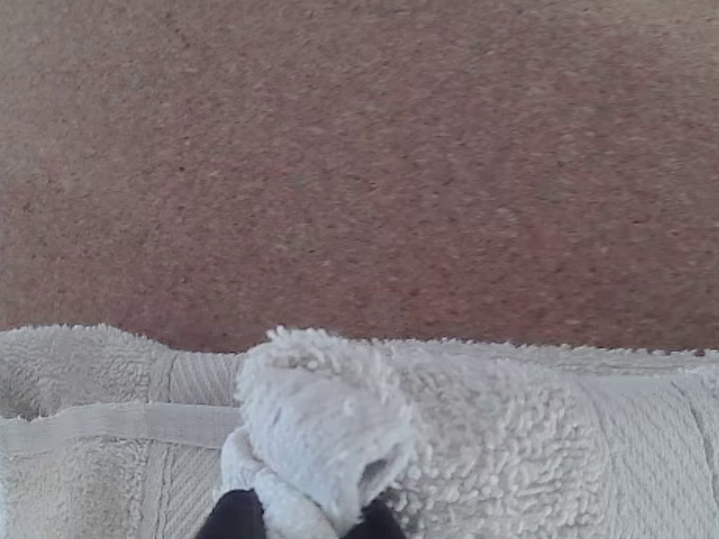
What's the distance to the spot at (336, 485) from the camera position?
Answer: 3.7 in
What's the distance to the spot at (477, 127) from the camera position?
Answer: 8.0 in
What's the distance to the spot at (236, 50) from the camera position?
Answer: 8.7 in
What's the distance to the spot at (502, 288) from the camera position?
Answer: 7.9 in
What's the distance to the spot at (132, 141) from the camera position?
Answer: 9.1 in
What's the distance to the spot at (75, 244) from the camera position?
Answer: 9.2 in
